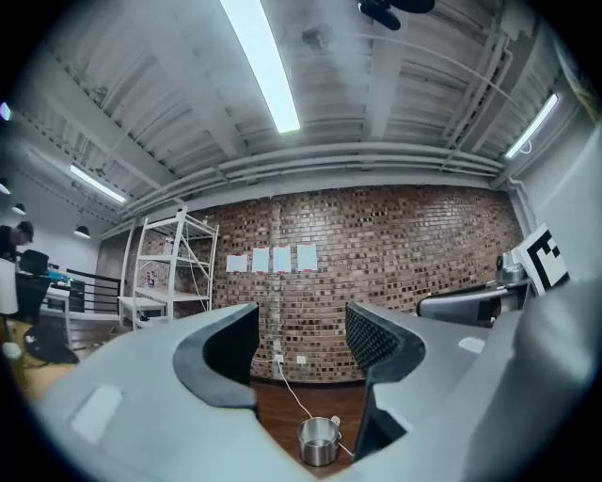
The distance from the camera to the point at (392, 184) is 168.3 cm.
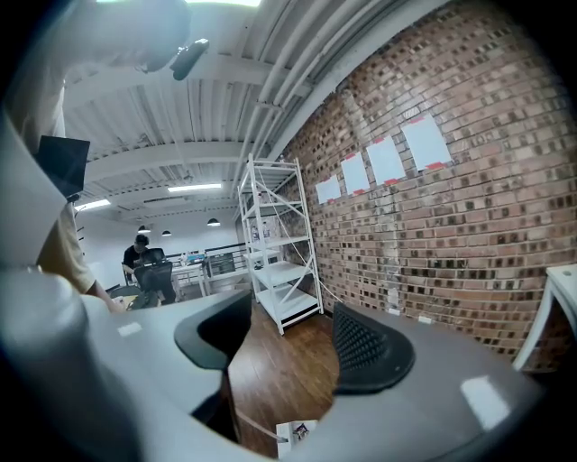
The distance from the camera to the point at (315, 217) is 149.5 cm.
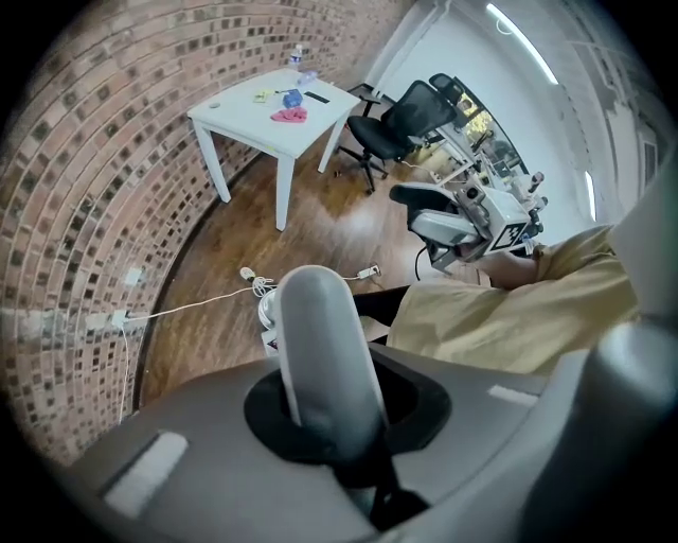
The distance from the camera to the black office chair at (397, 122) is 111.2 cm.
